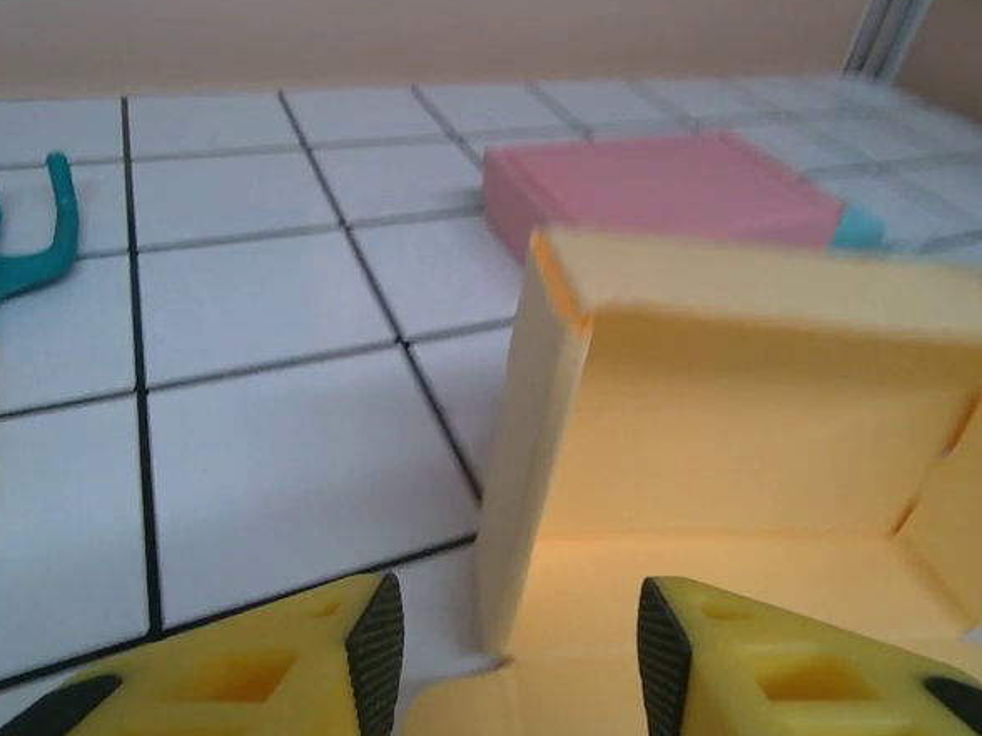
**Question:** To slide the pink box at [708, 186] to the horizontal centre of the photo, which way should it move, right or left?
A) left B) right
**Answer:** A

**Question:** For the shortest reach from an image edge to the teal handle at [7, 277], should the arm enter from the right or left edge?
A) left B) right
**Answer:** A

